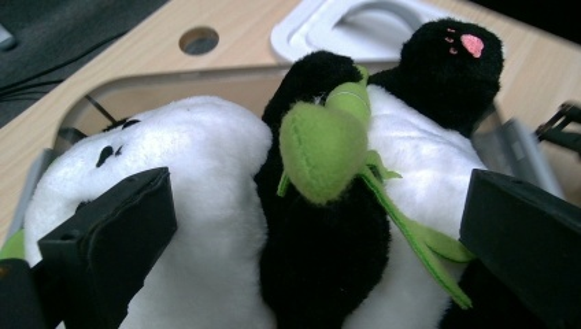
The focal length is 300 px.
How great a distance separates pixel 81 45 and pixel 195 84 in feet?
4.68

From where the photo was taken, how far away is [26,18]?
1323mm

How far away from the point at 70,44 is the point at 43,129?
124.2 cm

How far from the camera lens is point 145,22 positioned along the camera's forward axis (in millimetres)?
380

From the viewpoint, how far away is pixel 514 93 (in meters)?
0.32

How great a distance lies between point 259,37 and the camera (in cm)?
36.3

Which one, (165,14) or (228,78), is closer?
(228,78)

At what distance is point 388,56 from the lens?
1.098ft

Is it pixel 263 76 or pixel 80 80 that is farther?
pixel 80 80

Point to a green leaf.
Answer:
[322, 150]

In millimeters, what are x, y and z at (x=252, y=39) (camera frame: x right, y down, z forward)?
(-46, -153, 362)

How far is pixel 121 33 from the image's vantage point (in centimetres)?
126.8

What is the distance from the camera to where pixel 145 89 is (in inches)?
6.92

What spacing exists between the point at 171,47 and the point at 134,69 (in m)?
0.05

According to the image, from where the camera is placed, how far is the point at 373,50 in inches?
13.73

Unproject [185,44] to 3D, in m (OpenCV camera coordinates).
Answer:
(-0.133, -0.152, 0.374)

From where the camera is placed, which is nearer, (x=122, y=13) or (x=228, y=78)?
(x=228, y=78)

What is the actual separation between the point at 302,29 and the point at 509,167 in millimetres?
288
